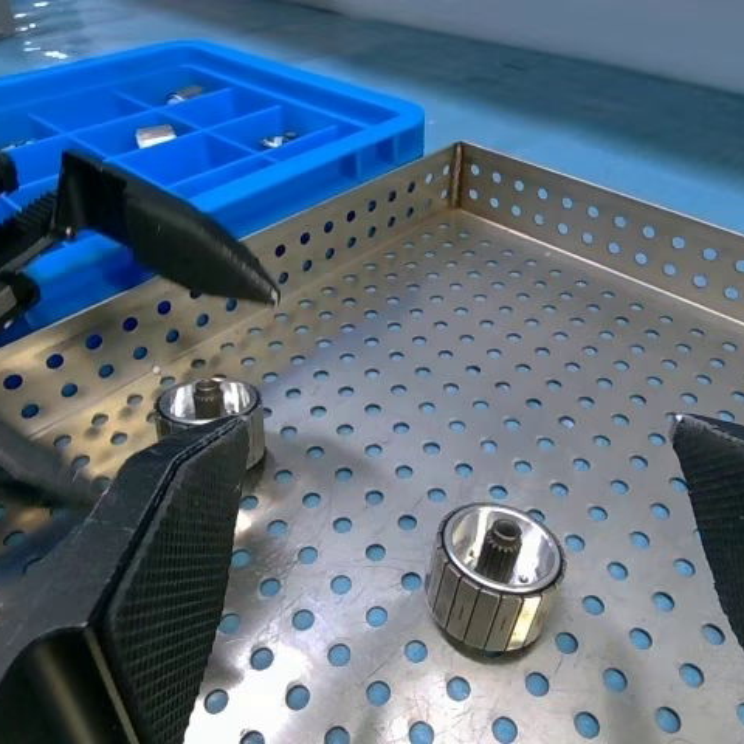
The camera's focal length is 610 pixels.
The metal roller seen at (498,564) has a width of 0.033 m.
